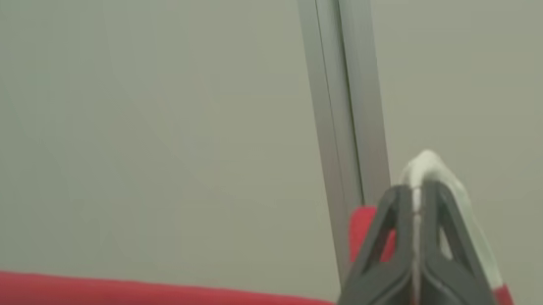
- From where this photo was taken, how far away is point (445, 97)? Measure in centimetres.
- 45.3 cm
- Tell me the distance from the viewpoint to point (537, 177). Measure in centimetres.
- 42.3 cm
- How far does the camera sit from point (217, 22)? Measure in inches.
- 21.7 in
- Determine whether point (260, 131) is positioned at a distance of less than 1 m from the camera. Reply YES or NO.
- YES
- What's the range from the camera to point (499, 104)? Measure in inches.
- 16.9 in
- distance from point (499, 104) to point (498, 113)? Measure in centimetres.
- 0.9 cm
